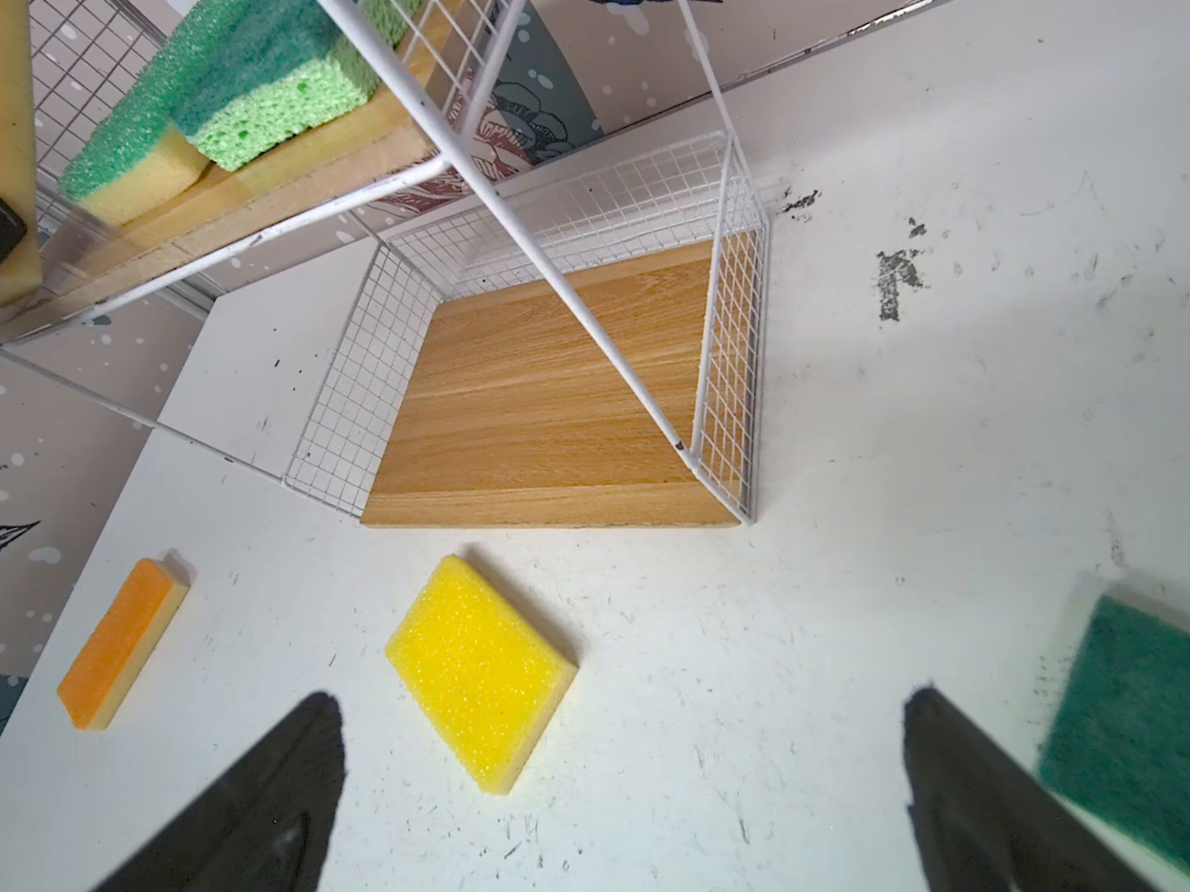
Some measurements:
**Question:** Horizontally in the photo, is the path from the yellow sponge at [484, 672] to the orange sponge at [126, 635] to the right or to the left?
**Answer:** Left.

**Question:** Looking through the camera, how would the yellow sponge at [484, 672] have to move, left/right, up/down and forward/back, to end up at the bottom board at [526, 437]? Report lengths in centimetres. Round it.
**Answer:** 1 cm to the right, 11 cm up, 7 cm forward.

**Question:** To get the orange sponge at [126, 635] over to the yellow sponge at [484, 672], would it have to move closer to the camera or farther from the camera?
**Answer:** Closer.

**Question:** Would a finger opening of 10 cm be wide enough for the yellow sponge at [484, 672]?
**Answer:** Yes.

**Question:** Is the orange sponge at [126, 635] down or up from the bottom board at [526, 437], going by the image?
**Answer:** Down.

